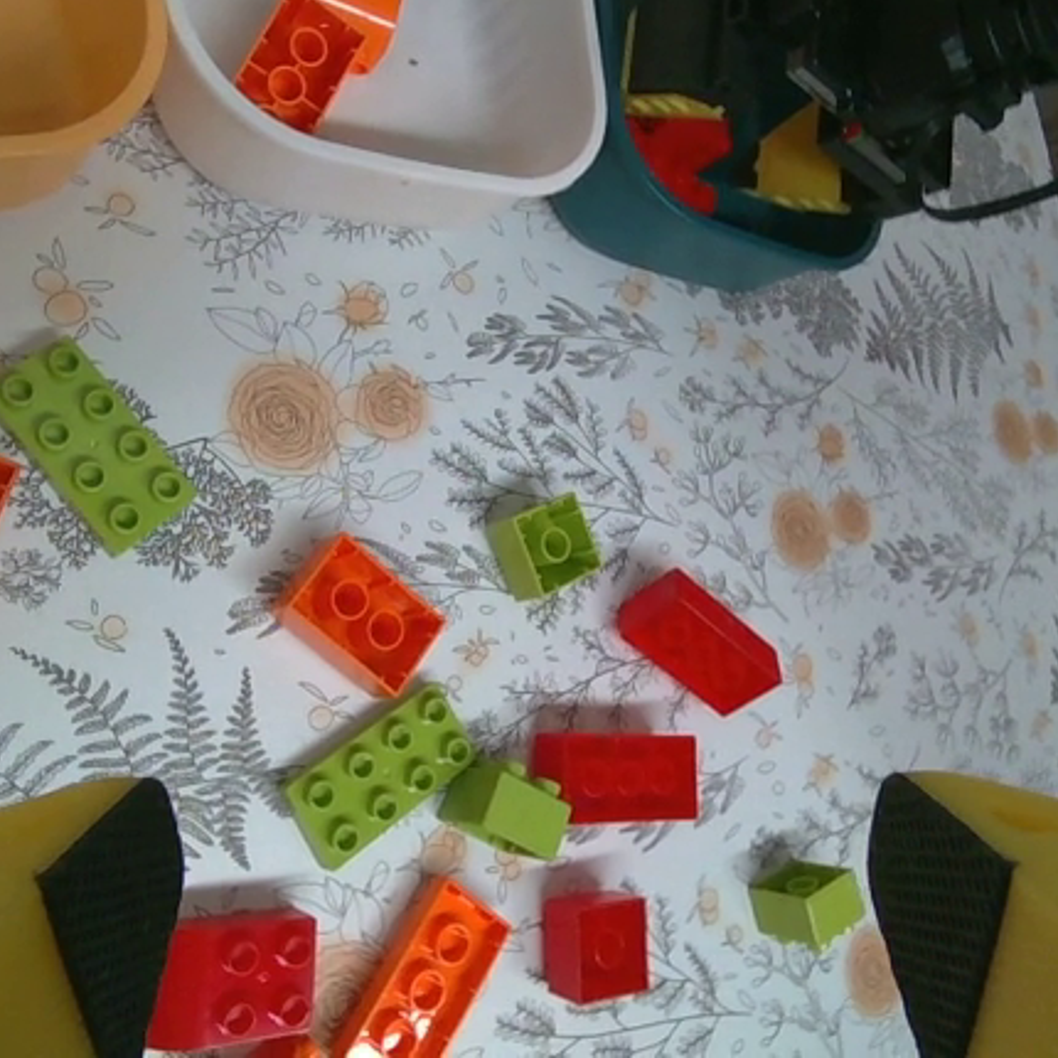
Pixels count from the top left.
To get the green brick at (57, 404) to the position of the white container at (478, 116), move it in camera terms 0.123 m right, 0.130 m up and 0.119 m forward.
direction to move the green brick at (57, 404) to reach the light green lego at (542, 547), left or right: right
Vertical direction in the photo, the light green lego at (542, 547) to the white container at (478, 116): up.
